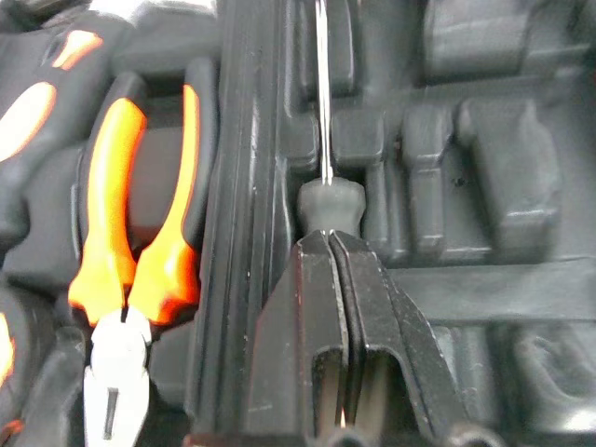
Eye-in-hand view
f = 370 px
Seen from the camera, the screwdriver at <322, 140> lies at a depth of 12 cm.
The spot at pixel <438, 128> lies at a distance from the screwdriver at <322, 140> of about 4 cm.
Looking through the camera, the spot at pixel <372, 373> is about 7 cm away.
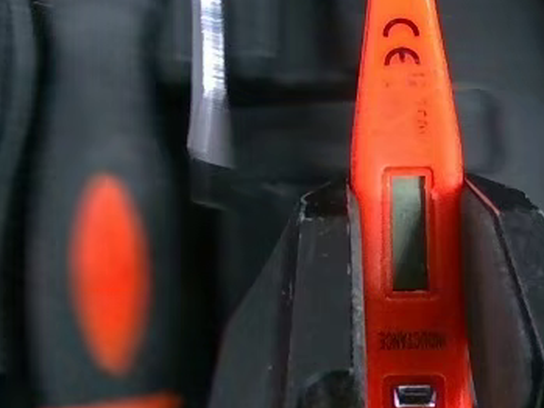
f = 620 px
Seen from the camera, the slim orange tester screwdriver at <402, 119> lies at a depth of 9 cm.
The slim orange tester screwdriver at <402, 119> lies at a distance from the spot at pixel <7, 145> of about 7 cm.
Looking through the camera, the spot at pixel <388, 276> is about 9 cm away.
